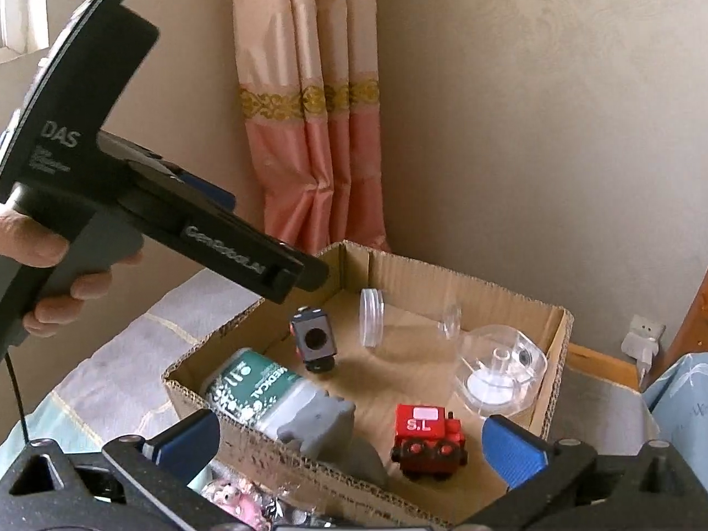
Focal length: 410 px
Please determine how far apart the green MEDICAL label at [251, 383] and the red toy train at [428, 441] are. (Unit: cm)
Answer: Roughly 14 centimeters.
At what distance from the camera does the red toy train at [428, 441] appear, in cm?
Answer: Somewhere near 28 centimeters.
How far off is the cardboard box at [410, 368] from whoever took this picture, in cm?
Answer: It's roughly 38 centimeters from the lens.
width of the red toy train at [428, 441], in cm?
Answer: Close to 5 centimeters.
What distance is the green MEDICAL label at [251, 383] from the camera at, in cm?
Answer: Estimated at 30 centimeters.
